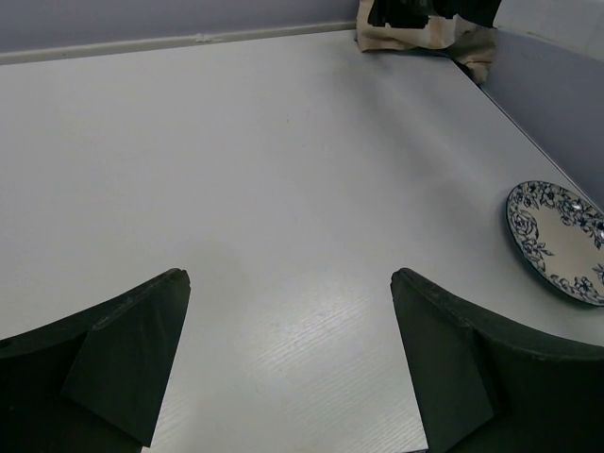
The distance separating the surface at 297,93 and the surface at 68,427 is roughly 571 mm.
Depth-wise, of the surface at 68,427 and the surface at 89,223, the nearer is the surface at 68,427.
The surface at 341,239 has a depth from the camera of 463 mm.
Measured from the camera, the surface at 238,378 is 352 mm away.
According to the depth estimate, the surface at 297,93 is 583 mm from the camera.
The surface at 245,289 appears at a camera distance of 397 mm.
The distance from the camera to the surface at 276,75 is 596 mm.
